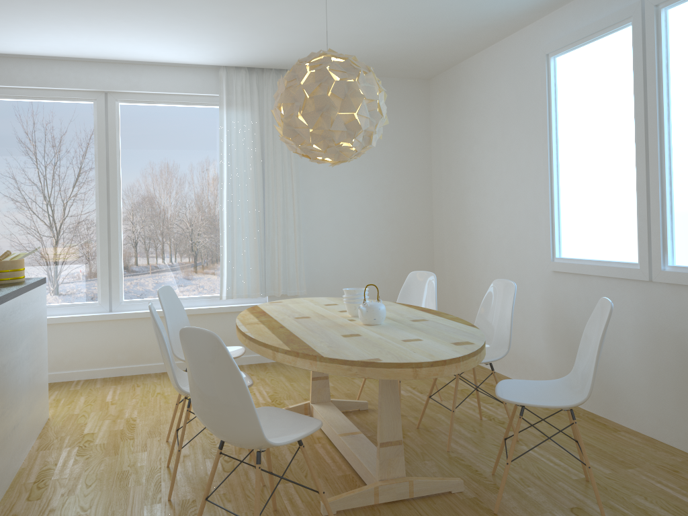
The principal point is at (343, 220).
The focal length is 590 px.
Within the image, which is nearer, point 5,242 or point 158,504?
point 158,504

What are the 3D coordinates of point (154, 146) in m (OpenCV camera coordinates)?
(-1.70, -0.66, 5.31)

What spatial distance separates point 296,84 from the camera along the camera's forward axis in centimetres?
310

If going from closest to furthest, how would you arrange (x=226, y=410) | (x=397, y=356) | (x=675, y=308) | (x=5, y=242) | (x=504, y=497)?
(x=226, y=410), (x=397, y=356), (x=504, y=497), (x=675, y=308), (x=5, y=242)

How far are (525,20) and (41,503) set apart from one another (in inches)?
164

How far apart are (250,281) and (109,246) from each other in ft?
4.14

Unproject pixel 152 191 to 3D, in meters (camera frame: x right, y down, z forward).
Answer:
(-1.71, -0.26, 5.30)

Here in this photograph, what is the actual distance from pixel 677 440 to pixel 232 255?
11.9 ft

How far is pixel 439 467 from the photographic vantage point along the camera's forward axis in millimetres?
3040

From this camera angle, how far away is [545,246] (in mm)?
4199

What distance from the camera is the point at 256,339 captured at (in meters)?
2.79

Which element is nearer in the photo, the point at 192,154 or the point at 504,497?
the point at 504,497

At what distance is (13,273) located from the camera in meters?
3.65

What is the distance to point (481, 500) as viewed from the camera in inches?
105

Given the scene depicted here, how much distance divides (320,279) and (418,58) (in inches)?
86.9

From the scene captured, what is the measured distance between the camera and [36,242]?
198 inches

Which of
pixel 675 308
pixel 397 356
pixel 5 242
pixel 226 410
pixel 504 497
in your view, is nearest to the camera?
pixel 226 410

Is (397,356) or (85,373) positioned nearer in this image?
(397,356)

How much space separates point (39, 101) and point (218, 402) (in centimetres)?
397

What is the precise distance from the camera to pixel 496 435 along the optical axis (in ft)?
11.4

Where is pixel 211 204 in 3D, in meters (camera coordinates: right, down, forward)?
(-1.22, -0.15, 5.46)

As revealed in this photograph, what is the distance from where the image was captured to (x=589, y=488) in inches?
109

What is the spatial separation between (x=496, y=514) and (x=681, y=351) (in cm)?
143
